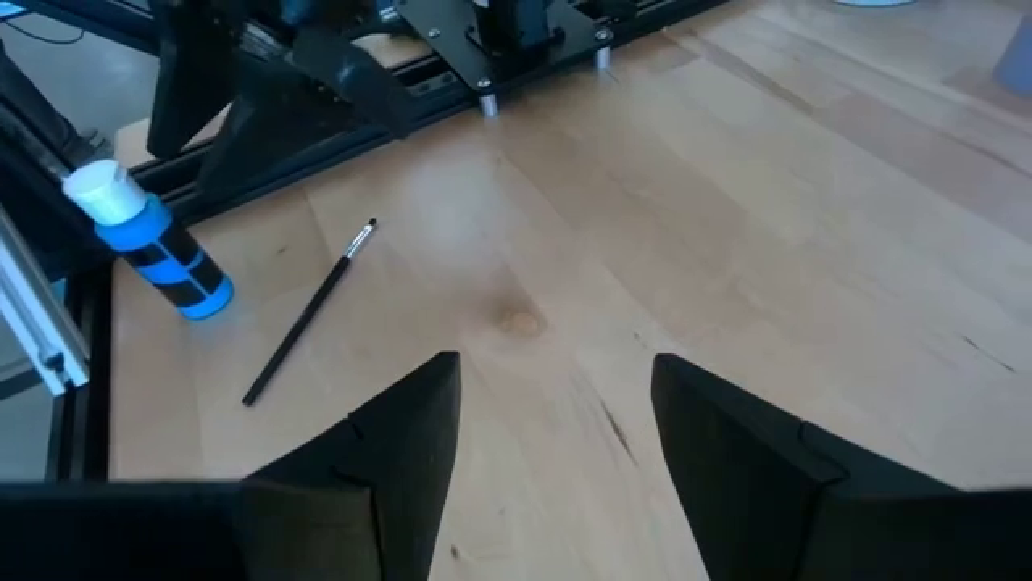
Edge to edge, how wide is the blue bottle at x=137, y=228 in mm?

32

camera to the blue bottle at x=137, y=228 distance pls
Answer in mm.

268

